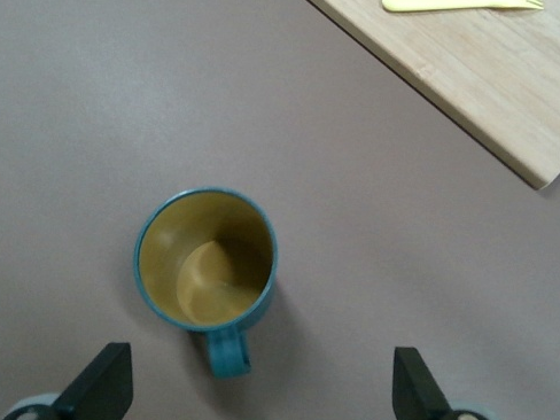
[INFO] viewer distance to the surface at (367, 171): 37.7 centimetres
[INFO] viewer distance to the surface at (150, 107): 39.8 centimetres
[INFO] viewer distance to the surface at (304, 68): 41.3 centimetres
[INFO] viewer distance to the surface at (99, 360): 13.7 centimetres
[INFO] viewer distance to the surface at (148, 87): 40.5 centimetres
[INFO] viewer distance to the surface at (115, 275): 34.7 centimetres
